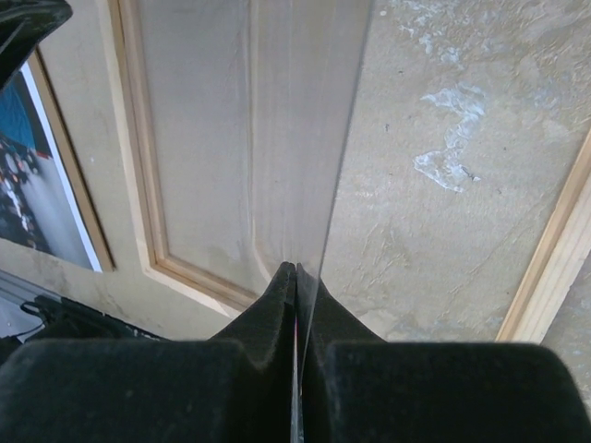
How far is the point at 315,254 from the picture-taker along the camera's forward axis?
30.8 cm

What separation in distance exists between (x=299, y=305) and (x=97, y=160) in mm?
369

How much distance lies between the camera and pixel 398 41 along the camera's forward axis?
213 millimetres

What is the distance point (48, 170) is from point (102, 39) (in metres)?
0.197

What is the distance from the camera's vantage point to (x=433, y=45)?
0.206 metres

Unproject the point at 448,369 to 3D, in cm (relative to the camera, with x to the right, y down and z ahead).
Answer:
(1.3, 1.2, 3.2)

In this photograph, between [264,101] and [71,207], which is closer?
[264,101]

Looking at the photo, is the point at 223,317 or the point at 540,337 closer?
the point at 540,337

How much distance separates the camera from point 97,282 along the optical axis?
1.706 feet

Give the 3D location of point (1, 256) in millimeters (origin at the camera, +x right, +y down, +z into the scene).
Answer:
(-485, 57, 660)

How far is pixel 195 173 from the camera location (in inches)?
13.27

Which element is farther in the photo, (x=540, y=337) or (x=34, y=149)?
(x=34, y=149)

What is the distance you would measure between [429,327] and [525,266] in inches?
3.20

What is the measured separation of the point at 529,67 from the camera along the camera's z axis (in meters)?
0.188

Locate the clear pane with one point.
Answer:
(309, 139)

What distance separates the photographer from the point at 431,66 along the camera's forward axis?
0.690ft

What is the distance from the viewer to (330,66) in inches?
9.37

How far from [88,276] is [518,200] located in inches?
19.91
